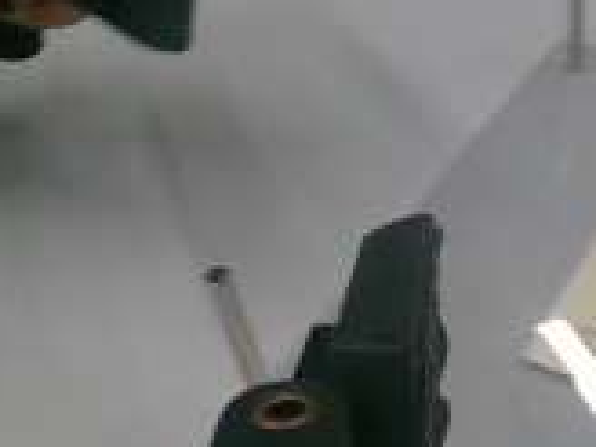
more distant: the plate at pixel column 550, row 168 or the point at column 528, row 317 = The plate at pixel column 550, row 168
sensor-to-point at column 285, row 5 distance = 42.6 centimetres
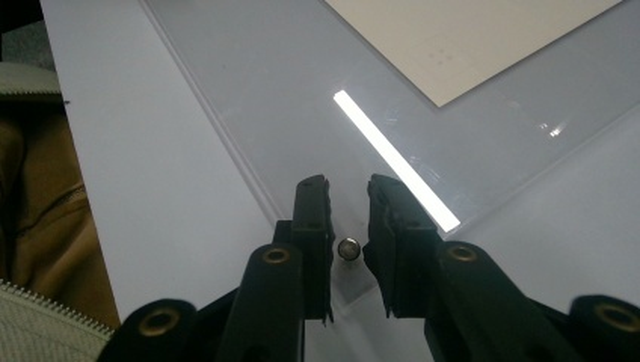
more distant: the point at column 280, row 323 or the point at column 627, row 222 = The point at column 627, row 222
sensor-to-small metal stud at pixel column 347, row 249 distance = 10.4 centimetres
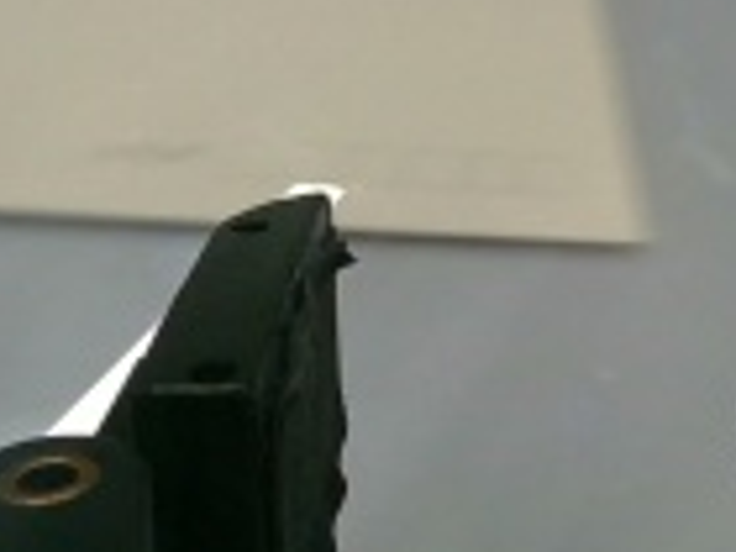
sensor-to-point at column 134, row 13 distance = 21.3 centimetres
